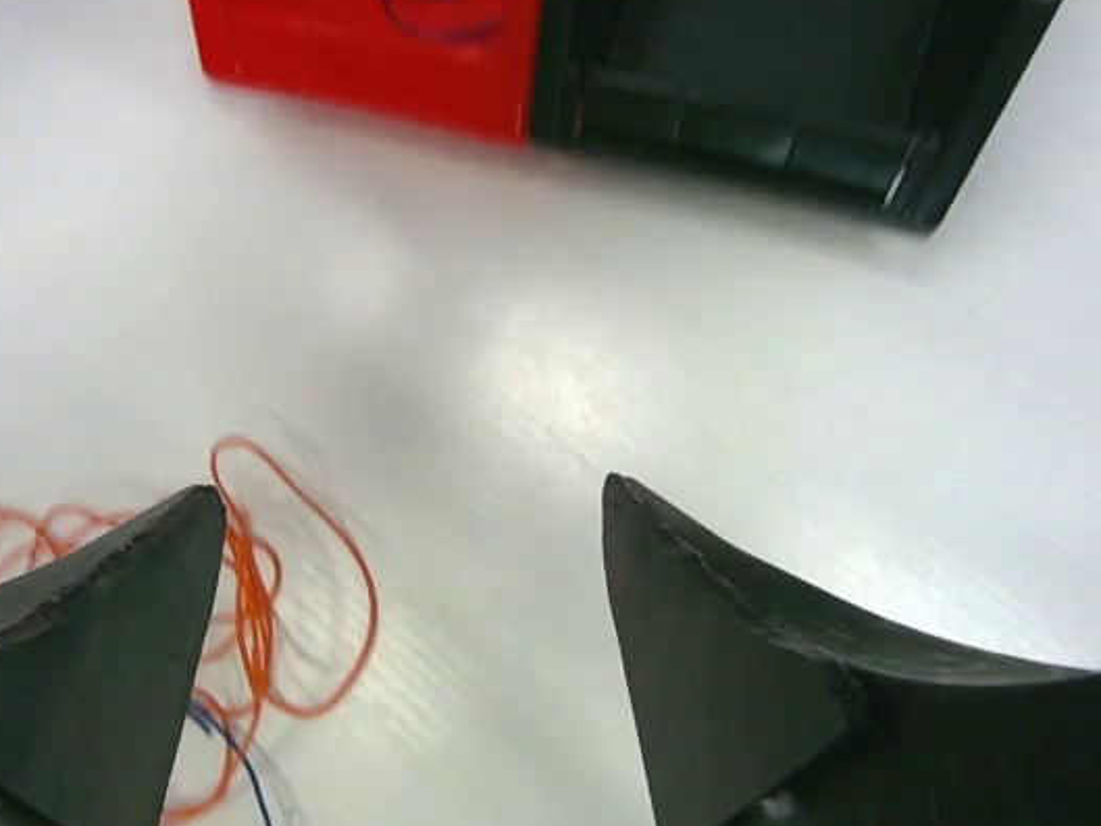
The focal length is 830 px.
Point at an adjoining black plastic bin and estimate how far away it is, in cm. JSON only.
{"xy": [831, 42], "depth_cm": 26.5}
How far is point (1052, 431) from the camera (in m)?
0.234
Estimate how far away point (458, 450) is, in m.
0.273
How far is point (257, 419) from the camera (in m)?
0.292
